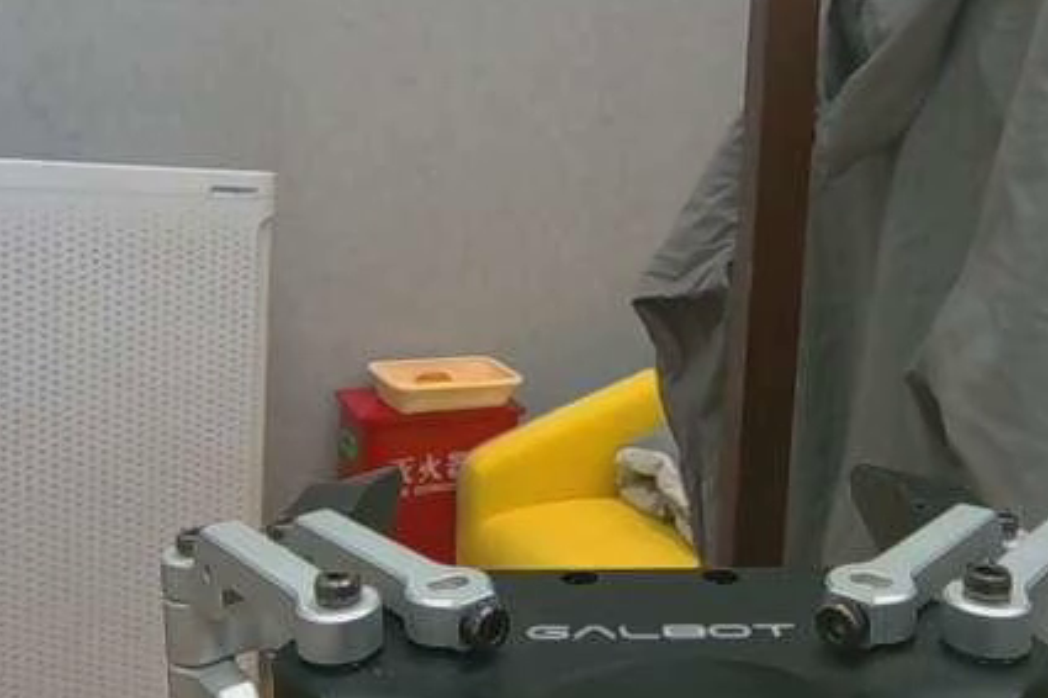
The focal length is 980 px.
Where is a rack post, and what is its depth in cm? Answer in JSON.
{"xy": [748, 501], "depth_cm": 57.5}
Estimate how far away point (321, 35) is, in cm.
198.3
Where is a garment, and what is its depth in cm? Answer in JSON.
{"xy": [977, 336], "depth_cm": 46.5}
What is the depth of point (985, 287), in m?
0.47
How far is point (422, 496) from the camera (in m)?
1.93
